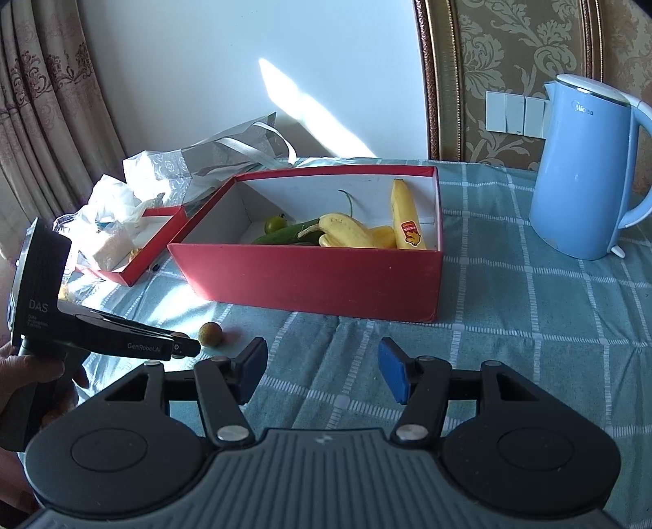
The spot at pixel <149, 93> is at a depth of 34 inches.
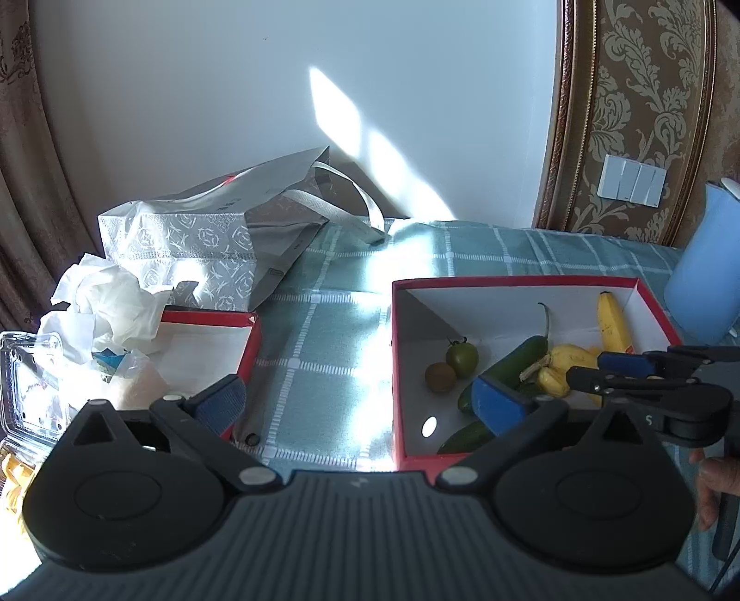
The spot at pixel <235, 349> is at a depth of 15 inches.
